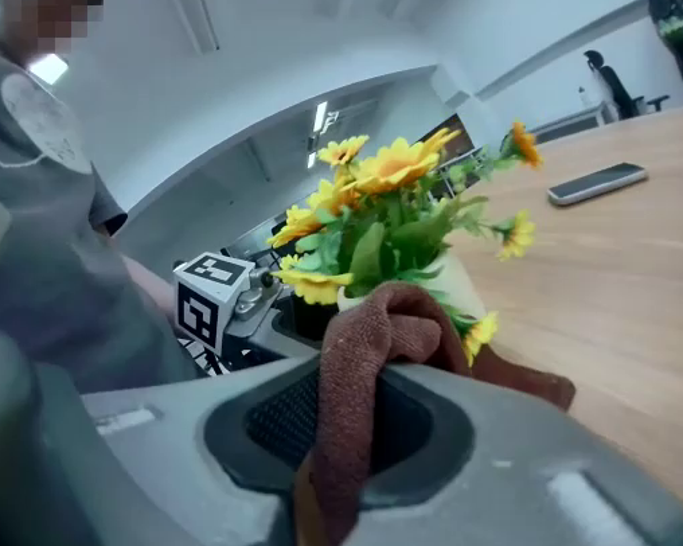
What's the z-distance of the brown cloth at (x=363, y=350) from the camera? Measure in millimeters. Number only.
85
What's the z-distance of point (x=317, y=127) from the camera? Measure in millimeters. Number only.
3749
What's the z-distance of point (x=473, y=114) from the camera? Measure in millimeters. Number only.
2129
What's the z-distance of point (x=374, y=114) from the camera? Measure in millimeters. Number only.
3961
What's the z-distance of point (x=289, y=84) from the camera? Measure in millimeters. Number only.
1611
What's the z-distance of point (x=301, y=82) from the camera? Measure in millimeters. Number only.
1637
